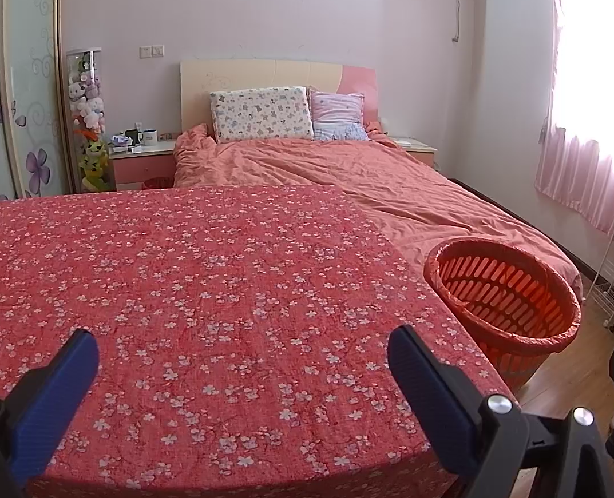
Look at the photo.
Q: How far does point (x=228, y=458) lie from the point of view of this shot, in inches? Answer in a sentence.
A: In camera coordinates, point (x=228, y=458) has a depth of 8.0 inches.
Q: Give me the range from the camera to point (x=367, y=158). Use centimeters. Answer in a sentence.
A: The z-distance from the camera to point (x=367, y=158) is 194.2 centimeters.
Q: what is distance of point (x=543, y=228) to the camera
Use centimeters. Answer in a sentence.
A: Point (x=543, y=228) has a depth from the camera of 230.1 centimeters.
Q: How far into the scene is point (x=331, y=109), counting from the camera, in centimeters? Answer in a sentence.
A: Relative to the camera, point (x=331, y=109) sits at a depth of 228.4 centimeters.
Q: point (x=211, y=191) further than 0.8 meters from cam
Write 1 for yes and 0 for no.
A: 0
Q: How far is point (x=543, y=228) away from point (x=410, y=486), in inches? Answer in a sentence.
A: The distance separating point (x=543, y=228) and point (x=410, y=486) is roughly 107.3 inches.
